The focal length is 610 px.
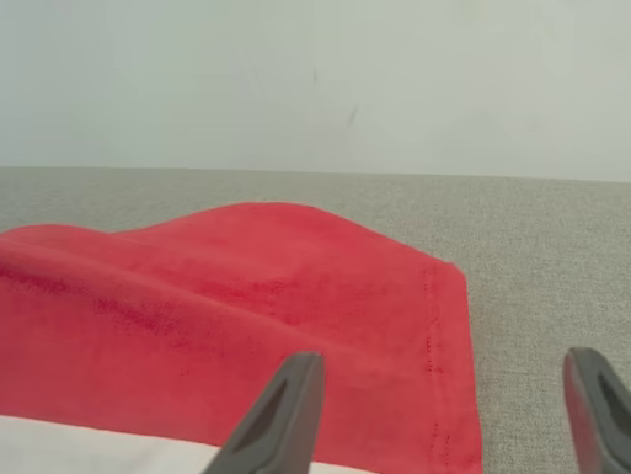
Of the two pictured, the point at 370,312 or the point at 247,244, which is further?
the point at 247,244

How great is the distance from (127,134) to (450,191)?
40.1 centimetres

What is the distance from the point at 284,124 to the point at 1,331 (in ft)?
1.516

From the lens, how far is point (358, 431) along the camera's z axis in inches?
7.52

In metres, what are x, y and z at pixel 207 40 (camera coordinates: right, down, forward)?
(-0.092, -0.177, 0.639)

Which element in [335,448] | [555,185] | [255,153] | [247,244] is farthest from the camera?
[255,153]

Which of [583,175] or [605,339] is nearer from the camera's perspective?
[605,339]

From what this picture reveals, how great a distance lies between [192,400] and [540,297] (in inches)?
6.55

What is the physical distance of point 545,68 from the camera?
56.4cm

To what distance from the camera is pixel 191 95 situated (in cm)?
66.5

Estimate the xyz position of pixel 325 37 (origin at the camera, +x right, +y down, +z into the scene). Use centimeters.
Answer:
(1.4, -17.9, 60.9)

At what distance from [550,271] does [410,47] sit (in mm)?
349

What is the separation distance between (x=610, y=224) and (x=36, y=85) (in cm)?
57.7

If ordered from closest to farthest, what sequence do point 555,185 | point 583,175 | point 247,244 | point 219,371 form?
point 219,371
point 247,244
point 555,185
point 583,175

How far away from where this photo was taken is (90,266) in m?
0.225

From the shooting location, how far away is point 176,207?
1.350 feet

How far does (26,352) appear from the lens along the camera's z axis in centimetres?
21.4

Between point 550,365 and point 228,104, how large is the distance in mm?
492

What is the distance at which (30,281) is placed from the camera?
0.225 metres

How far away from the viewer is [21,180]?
18.75 inches

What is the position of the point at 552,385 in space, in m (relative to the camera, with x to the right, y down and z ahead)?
(0.093, 0.057, 0.223)

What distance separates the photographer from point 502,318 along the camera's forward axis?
265 millimetres

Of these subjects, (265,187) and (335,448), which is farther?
(265,187)
